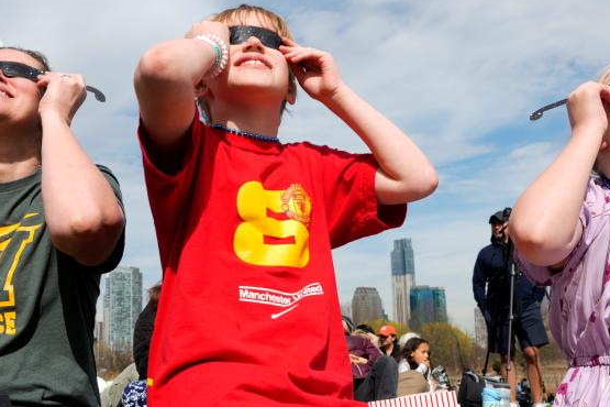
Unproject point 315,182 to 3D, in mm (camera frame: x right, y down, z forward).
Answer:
(40, -76, 2924)

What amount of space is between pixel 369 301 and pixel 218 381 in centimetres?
4644

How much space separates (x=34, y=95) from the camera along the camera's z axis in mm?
3101

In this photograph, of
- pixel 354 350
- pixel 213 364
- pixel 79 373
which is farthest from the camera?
pixel 354 350

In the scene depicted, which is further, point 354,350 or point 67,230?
point 354,350

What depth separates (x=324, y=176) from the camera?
9.76ft

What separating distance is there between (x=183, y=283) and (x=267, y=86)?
30.0 inches

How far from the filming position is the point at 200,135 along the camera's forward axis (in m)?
2.72

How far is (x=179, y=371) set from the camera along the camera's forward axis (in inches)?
97.0

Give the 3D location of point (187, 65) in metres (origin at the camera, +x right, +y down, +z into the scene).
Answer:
(-0.35, -0.41, 2.49)

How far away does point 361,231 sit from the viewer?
3021 millimetres

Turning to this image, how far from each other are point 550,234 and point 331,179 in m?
0.82

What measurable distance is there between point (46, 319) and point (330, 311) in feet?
3.28

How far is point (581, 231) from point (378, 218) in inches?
28.6

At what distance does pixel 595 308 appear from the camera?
276cm

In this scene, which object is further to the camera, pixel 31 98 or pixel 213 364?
pixel 31 98

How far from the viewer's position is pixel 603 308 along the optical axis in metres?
2.73

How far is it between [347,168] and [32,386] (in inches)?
52.6

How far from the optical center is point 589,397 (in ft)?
8.89

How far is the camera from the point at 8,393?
106 inches

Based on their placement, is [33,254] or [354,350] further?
[354,350]

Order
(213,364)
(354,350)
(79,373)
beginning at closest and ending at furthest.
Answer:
(213,364) → (79,373) → (354,350)

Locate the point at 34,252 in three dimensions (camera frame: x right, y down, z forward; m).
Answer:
(-0.95, 0.17, 2.88)
